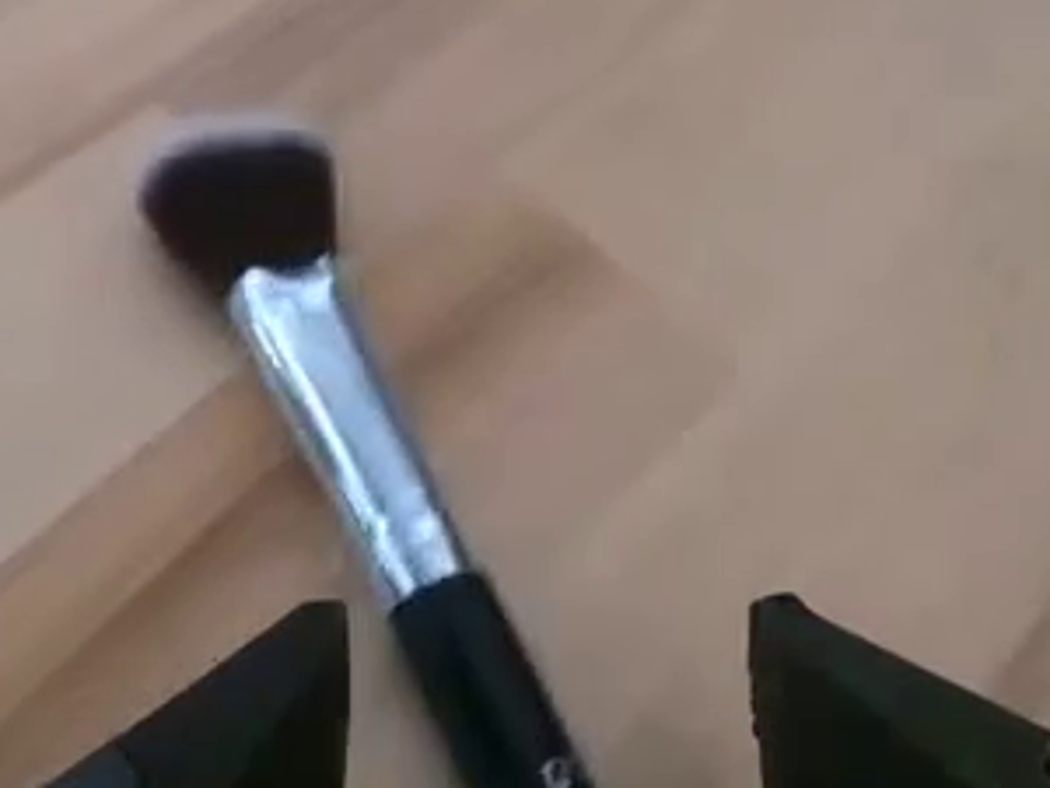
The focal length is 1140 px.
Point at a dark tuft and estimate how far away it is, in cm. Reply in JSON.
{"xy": [239, 190], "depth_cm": 14.6}
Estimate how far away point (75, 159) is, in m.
0.161
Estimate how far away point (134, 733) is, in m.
0.077
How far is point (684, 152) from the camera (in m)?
0.172
